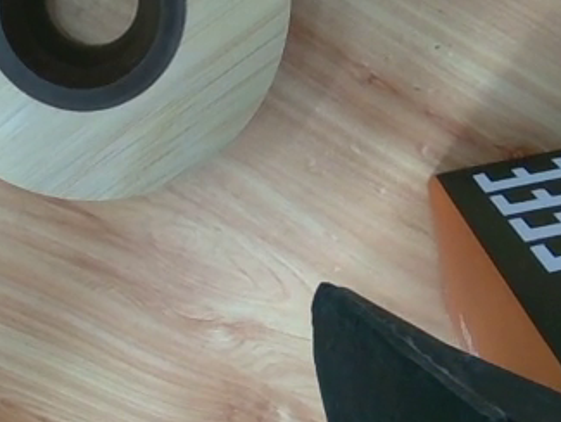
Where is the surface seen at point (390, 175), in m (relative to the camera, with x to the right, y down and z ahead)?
(0.035, -0.012, 0.262)

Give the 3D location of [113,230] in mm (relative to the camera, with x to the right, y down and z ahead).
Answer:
(-60, 7, 263)

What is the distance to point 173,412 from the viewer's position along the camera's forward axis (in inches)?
11.61

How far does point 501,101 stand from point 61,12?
0.466 ft

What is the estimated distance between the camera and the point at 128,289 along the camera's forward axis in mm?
272

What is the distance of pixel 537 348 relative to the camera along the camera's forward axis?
17.9cm

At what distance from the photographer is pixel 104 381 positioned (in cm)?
28.8

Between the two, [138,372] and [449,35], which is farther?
[138,372]

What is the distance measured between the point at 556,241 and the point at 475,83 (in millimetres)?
64

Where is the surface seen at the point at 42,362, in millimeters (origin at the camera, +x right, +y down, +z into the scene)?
(-94, 60, 283)

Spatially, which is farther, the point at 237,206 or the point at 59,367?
the point at 59,367

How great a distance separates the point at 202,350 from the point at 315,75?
11.1 centimetres

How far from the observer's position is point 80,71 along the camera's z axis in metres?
0.222

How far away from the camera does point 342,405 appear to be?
0.436 ft

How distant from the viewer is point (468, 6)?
24.2 cm

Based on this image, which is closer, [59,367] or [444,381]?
[444,381]

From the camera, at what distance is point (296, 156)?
0.257 m

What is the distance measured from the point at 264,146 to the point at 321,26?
4.2 cm

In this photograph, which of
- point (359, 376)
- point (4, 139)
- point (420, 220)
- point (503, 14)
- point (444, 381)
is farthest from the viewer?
point (420, 220)

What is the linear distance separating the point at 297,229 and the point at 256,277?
24 mm

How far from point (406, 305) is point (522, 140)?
67 mm

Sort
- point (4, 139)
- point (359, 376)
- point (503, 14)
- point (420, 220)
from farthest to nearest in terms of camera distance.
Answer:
point (420, 220) > point (503, 14) > point (4, 139) > point (359, 376)

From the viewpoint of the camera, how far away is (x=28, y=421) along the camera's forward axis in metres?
0.293
